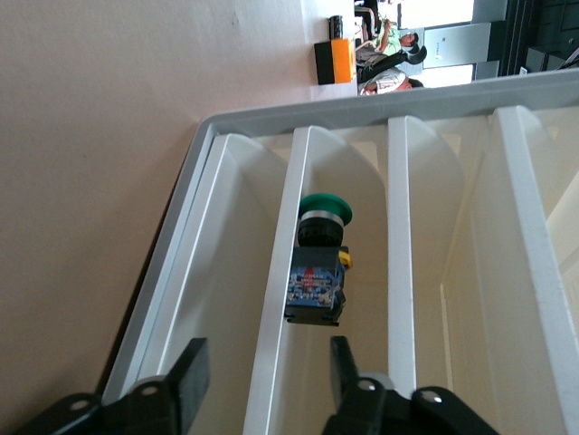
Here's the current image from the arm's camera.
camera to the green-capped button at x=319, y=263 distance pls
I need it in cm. 20.7
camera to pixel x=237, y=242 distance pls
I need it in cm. 28.0
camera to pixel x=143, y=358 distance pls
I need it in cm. 19.0
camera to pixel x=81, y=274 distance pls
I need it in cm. 17.4
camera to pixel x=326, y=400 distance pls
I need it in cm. 36.8
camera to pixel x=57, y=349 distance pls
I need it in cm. 16.1
